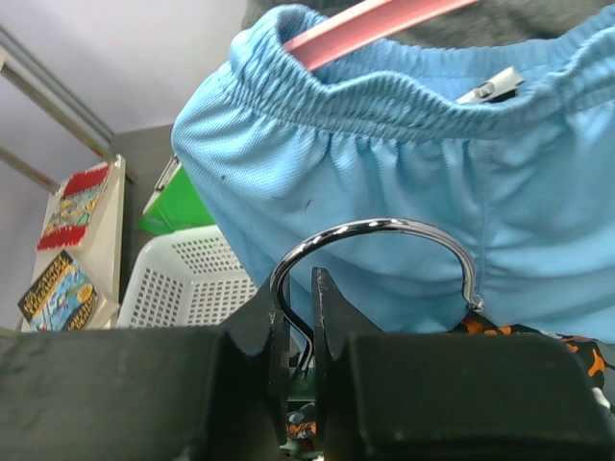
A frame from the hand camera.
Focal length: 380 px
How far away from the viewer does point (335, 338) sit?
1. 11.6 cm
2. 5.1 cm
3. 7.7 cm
3.

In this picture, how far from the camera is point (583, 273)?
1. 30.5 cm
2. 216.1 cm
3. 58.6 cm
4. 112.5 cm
1.

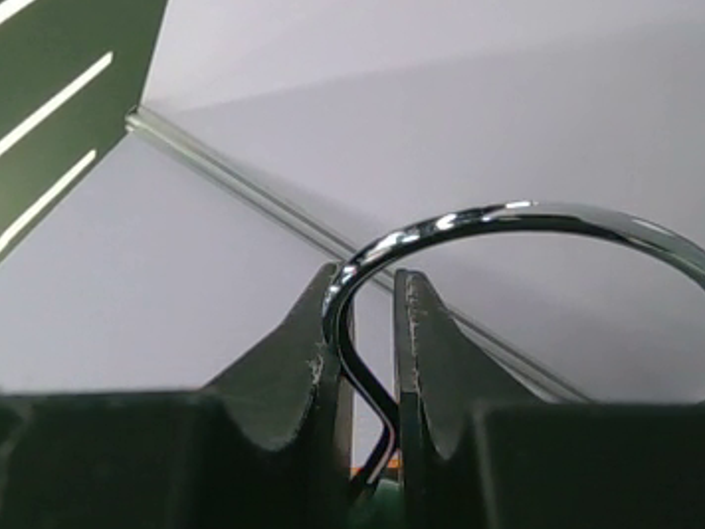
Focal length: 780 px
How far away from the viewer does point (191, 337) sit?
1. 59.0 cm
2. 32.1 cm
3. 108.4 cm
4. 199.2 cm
3.

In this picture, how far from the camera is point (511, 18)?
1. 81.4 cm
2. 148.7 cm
1.

